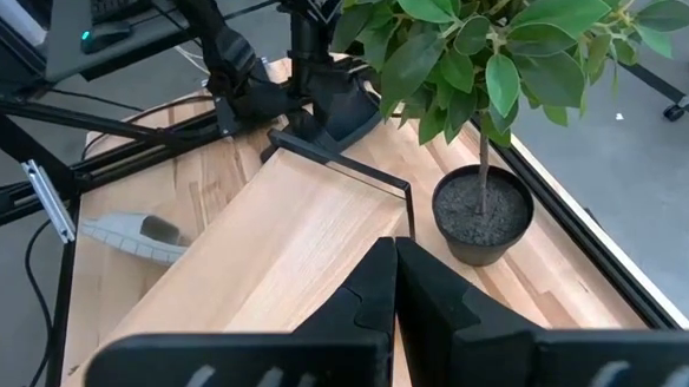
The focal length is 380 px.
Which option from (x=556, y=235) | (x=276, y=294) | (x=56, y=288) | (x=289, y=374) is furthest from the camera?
(x=56, y=288)

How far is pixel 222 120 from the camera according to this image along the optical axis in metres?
0.74

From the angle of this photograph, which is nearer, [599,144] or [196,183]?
[196,183]

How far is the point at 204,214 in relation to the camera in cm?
66.2

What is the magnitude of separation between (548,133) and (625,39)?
70.87 inches

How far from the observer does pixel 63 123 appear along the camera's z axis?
25.22 inches

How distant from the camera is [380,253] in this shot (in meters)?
0.09

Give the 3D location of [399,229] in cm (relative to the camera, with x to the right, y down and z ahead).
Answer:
(6.3, 4.1, 43.4)

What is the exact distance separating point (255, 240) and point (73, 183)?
0.50m

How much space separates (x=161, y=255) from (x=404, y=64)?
473 millimetres

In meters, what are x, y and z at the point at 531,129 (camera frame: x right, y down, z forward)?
(0.934, -0.321, 1.863)

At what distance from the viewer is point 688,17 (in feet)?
0.69

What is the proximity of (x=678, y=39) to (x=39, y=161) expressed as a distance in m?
2.83

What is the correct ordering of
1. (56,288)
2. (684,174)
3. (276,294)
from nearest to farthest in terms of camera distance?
1. (276,294)
2. (56,288)
3. (684,174)

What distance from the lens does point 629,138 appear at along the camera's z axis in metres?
1.72

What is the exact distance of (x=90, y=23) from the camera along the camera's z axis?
40.71 inches

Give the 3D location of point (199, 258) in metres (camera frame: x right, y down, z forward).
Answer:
(-0.161, 0.073, 0.435)

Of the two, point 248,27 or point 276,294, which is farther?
point 248,27

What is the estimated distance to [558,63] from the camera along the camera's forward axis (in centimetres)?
19.1

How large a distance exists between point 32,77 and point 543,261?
118.13 inches

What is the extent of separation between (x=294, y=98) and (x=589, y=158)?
161.9 cm

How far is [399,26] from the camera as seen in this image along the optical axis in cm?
24.2

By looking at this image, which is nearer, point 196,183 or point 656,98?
point 196,183
